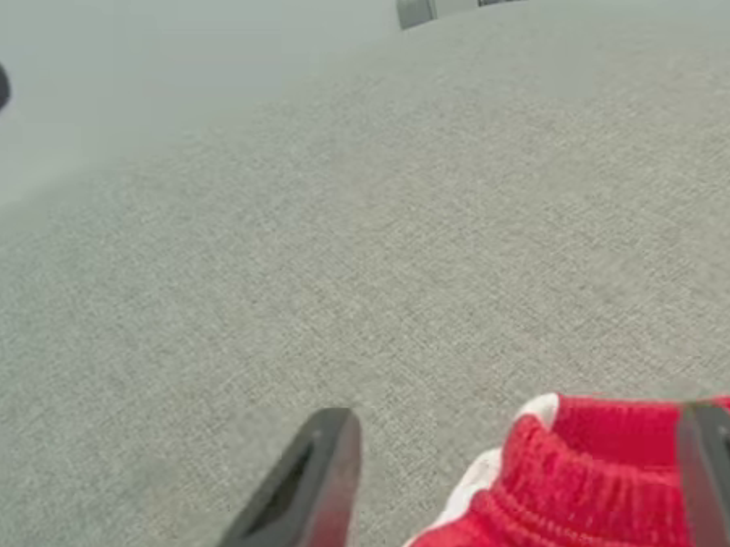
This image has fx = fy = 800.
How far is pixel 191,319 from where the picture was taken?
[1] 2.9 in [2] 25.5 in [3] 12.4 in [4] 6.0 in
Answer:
3
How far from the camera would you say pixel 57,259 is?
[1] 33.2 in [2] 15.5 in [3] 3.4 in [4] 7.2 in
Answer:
2
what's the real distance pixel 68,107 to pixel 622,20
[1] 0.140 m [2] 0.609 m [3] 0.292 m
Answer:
2
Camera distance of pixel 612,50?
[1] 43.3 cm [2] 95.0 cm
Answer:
1
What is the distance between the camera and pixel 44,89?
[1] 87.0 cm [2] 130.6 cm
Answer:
1
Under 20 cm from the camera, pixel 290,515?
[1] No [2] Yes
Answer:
2
